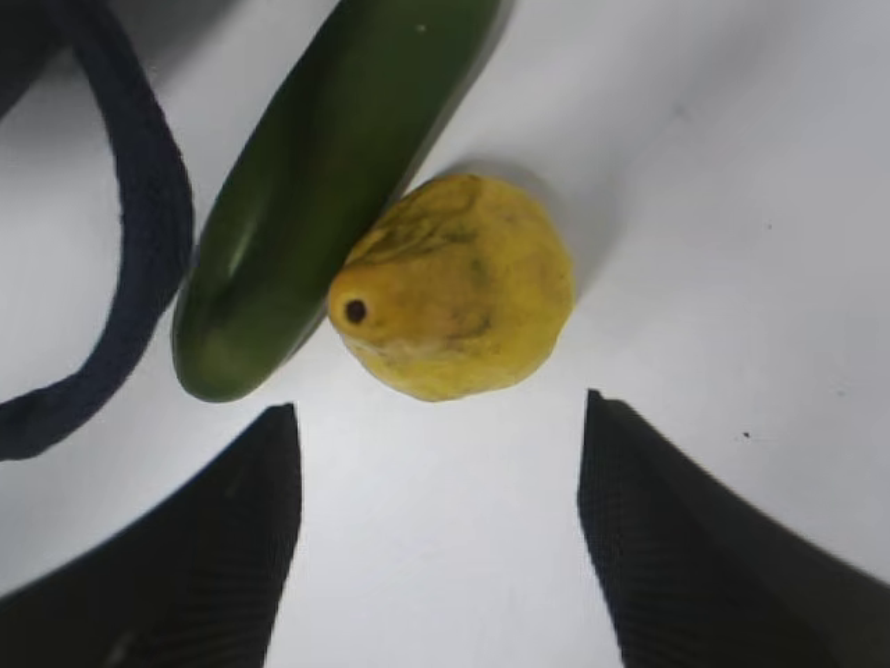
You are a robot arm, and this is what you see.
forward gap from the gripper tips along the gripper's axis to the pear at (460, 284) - 5.8 centimetres.
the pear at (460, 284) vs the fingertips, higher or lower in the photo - Higher.
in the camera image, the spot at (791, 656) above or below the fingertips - Below.
